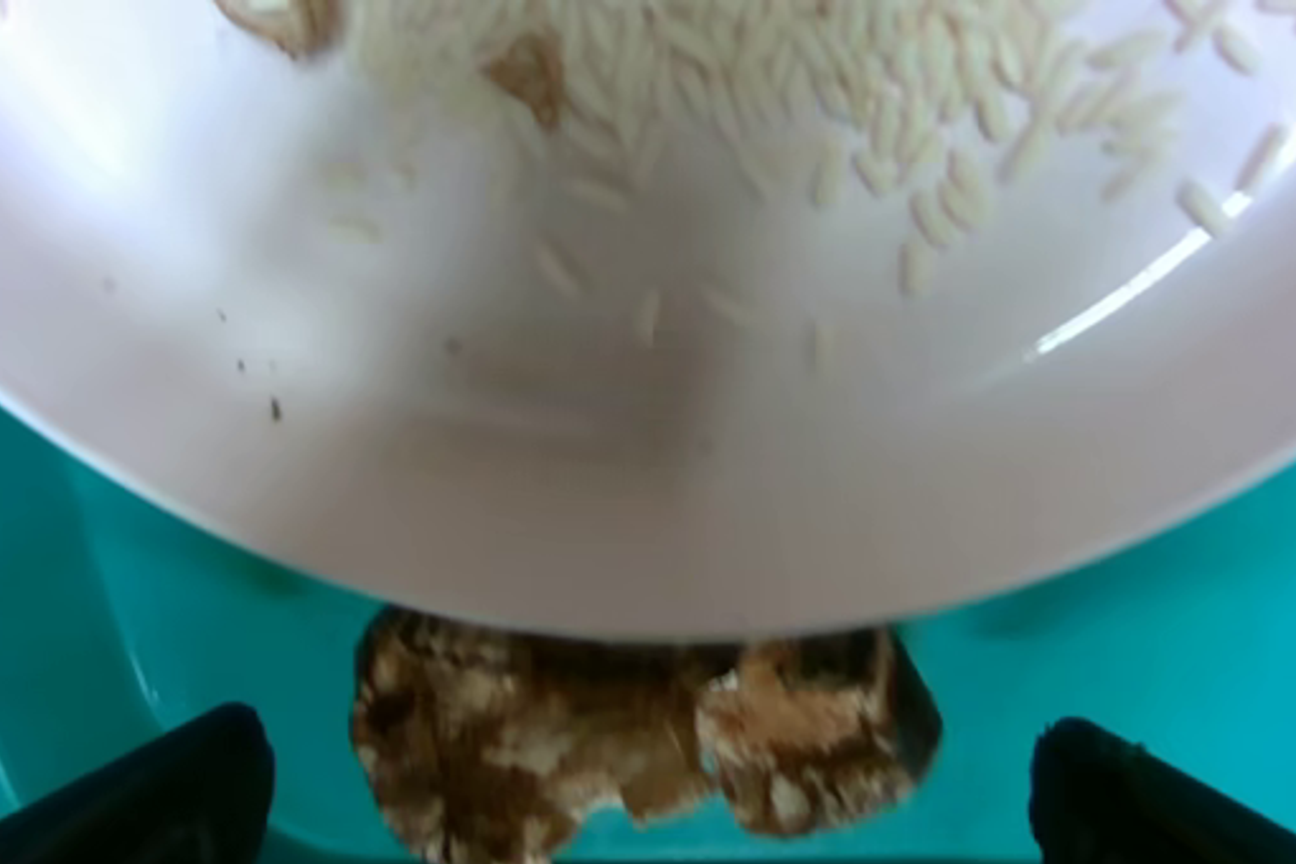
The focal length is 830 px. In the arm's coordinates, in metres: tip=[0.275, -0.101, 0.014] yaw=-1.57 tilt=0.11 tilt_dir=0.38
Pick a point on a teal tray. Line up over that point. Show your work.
Teal tray: at (1254, 644)
Spot straight below the gripper: (648, 752)
Gap right in the image ≈ 0.079 m
Gap up in the image ≈ 0.006 m
Image right, in the arm's axes = (cos(yaw), sin(yaw)) = (cos(-1.57), sin(-1.57)) = (0.001, -1.000)
Image up, in the arm's axes = (-sin(yaw), cos(yaw)) = (1.000, 0.001)
Move = gap right · image right + gap up · image up = 0.079 · (0.001, -1.000) + 0.006 · (1.000, 0.001) = (0.006, -0.079) m
Target = tip + move = (0.275, -0.101) + (0.006, -0.079) = (0.281, -0.180) m
Distance to move = √(0.006² + (-0.079)²) = 0.079 m
Lined up before the move (within 0.02 m)? 0.079 ≥ 0.02, so no
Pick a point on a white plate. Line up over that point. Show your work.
White plate: at (565, 481)
Spot straight below the gripper: (648, 752)
Gap right in the image ≈ -0.011 m
Gap up in the image ≈ 0.029 m
Image right, in the arm's axes = (cos(yaw), sin(yaw)) = (cos(-1.57), sin(-1.57)) = (0.001, -1.000)
Image up, in the arm's axes = (-sin(yaw), cos(yaw)) = (1.000, 0.001)
Move = gap right · image right + gap up · image up = -0.011 · (0.001, -1.000) + 0.029 · (1.000, 0.001) = (0.029, 0.011) m
Target = tip + move = (0.275, -0.101) + (0.029, 0.011) = (0.304, -0.090) m
Distance to move = √(0.029² + 0.011²) = 0.031 m
Lined up before the move (within 0.02 m)? 0.031 ≥ 0.02, so no
